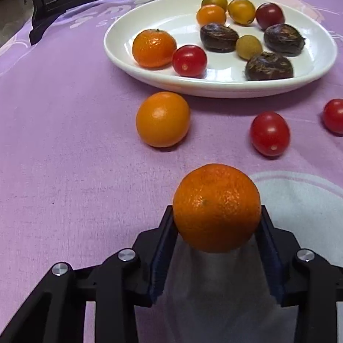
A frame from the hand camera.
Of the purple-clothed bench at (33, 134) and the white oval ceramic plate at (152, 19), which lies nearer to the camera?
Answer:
the purple-clothed bench
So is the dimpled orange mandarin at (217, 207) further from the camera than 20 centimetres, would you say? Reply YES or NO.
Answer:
NO
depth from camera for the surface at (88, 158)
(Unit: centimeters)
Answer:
16.8 centimetres
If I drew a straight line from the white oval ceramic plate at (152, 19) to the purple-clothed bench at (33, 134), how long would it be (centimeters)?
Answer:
21.0 centimetres
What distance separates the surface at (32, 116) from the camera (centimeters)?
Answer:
20.7 centimetres
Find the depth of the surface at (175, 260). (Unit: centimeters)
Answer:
12.4 centimetres
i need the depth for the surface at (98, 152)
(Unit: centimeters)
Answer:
17.0 centimetres
